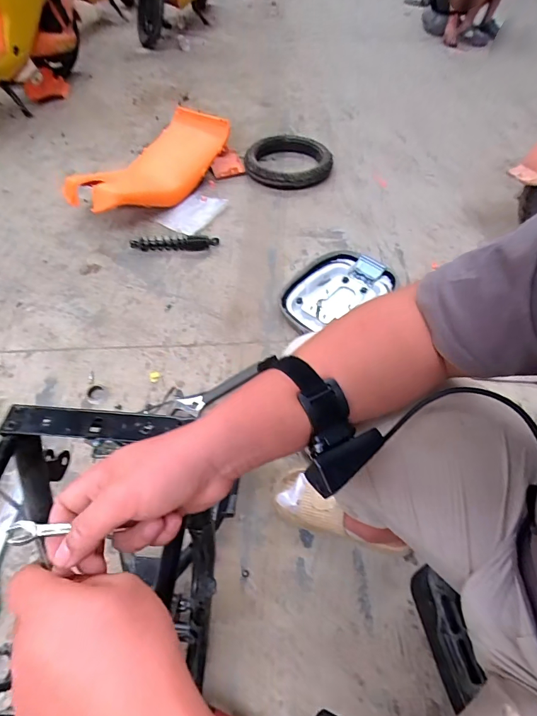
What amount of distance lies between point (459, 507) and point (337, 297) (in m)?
0.788

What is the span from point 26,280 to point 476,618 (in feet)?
4.265

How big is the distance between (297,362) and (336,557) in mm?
556

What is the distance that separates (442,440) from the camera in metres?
0.383

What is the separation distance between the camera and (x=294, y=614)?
67.7 centimetres

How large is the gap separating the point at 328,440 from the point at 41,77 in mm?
2392

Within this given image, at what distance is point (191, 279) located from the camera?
1157mm

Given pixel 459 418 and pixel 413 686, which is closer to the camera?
pixel 459 418

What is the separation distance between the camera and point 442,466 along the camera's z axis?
0.382 m

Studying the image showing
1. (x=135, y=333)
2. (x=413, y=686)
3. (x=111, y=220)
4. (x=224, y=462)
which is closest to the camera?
(x=224, y=462)

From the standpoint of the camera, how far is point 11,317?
1.057 meters

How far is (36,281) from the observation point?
1134 millimetres

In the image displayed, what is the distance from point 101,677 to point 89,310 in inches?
40.61

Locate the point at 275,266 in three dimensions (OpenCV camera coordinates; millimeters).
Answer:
(24, -299, 1227)

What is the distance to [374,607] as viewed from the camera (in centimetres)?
68.1

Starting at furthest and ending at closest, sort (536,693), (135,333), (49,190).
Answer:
1. (49,190)
2. (135,333)
3. (536,693)

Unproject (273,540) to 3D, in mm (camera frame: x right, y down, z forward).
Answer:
(9, 361, 757)

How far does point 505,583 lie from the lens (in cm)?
37.9

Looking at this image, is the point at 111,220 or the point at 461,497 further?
the point at 111,220

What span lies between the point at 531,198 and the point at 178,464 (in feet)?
4.500

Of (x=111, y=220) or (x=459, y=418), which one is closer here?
(x=459, y=418)

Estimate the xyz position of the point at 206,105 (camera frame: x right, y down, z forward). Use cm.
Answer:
(-31.3, -127.6, 189.1)

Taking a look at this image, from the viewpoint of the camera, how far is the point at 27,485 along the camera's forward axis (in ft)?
1.498
